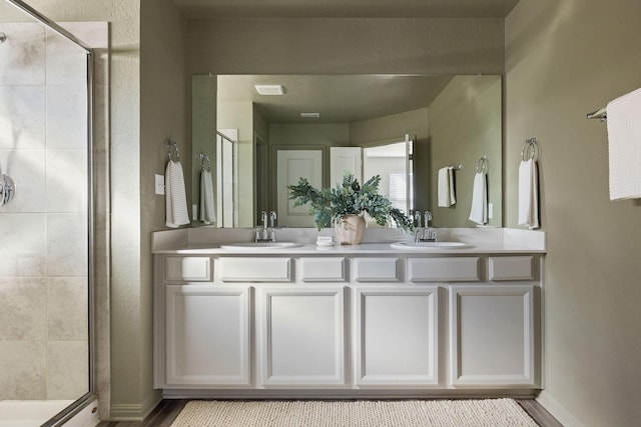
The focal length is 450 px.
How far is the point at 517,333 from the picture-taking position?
7.89 feet

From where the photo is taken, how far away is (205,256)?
7.95 feet

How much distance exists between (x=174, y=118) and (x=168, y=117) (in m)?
0.09

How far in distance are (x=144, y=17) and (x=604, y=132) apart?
220cm

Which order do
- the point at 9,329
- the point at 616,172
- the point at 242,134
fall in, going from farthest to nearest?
1. the point at 242,134
2. the point at 9,329
3. the point at 616,172

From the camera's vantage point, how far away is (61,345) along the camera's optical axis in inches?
87.0

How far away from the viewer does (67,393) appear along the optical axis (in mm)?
2186

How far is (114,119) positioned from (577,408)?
2.61 meters

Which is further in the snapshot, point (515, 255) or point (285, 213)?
point (285, 213)

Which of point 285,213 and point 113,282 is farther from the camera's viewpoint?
point 285,213

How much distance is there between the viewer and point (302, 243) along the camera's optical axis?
2.95 m

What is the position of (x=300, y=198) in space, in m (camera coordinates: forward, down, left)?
(2.93, -0.10, 0.13)

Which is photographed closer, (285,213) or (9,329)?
(9,329)

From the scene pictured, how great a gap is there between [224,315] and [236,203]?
813mm

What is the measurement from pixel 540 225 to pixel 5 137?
8.67 feet

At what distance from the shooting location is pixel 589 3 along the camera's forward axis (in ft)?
6.45

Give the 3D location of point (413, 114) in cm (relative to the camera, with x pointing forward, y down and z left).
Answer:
(293, -64, -60)

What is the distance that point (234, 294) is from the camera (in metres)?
2.42

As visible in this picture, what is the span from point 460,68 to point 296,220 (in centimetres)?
143

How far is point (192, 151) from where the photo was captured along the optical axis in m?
2.94

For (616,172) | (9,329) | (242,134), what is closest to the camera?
(616,172)

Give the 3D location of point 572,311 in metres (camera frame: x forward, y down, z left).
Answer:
(2.14, 0.46, -1.19)

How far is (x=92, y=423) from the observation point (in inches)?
87.7
